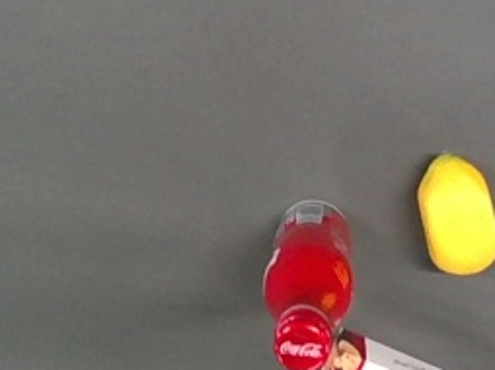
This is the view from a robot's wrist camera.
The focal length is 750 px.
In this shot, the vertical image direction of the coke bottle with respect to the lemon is down.
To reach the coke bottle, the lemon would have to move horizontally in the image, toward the left.
